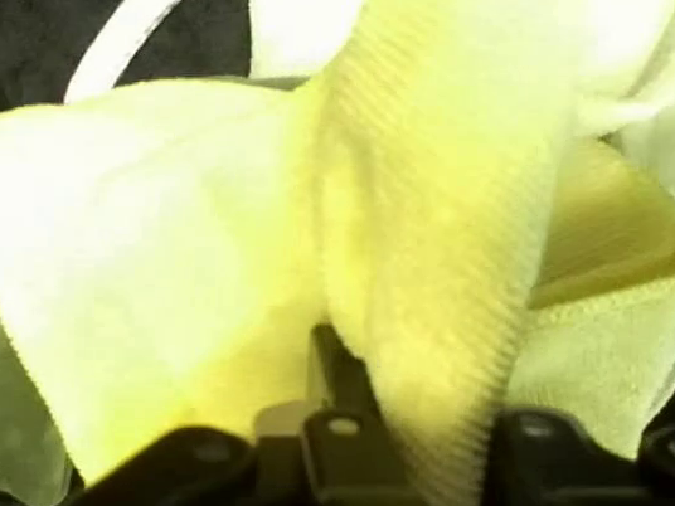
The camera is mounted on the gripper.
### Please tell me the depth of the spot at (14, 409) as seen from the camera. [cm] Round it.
31 cm

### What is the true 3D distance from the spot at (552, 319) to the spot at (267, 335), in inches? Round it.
2 in

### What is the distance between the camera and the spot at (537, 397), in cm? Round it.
15 cm

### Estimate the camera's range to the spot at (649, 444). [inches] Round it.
5 in

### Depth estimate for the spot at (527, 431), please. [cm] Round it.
13 cm

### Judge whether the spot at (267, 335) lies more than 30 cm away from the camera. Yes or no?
no

